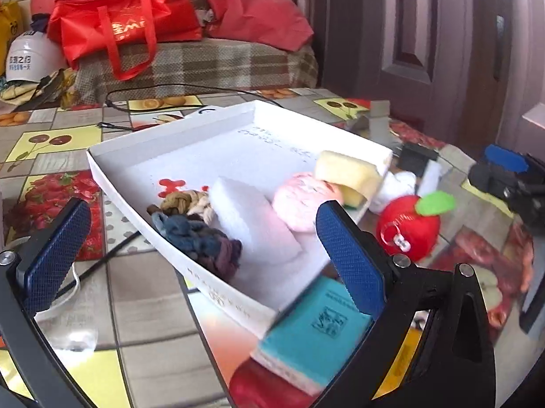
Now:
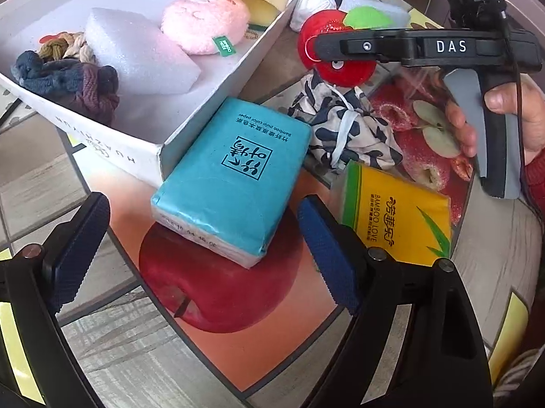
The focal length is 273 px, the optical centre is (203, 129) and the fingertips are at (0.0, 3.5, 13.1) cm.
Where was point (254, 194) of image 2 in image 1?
[331, 348]
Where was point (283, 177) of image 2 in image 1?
[352, 338]
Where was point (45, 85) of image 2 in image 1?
[186, 244]
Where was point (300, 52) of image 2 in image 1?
[377, 235]
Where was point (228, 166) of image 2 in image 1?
[315, 327]
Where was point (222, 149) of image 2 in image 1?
[312, 315]
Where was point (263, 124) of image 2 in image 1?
[343, 299]
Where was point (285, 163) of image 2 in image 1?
[355, 329]
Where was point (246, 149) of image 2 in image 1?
[329, 316]
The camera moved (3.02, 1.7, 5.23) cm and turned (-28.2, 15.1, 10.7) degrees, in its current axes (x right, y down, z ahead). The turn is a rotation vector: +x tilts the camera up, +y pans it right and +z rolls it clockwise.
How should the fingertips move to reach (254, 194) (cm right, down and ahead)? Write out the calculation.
Match in image 1: (331, 348)
Lens distortion: too large to triangulate
Depth by eye ≈ 10.6 cm
Right of the camera = (x - centre x) · depth / focal length = (254 - 203) · 10.6 / 273 = 2.0 cm
Down from the camera = (y - centre y) · depth / focal length = (194 - 129) · 10.6 / 273 = 2.5 cm
From the fingertips = (right, down, depth) - fingertips = (2.0, 2.5, 10.6) - (0.0, 3.5, 13.1) = (2.0, -1.0, -2.5) cm
Would closing now pinch that exact spot? maybe
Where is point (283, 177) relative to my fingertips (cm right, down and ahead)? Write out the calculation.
Match in image 1: (352, 338)
Lens distortion: too large to triangulate
Depth by eye ≈ 11.1 cm
Right of the camera ≈ 3.4 cm
Down from the camera ≈ 2.0 cm
From the fingertips = (right, down, depth) - fingertips = (3.4, 2.0, 11.1) - (0.0, 3.5, 13.1) = (3.4, -1.5, -2.0) cm
Would closing now pinch that exact spot? no
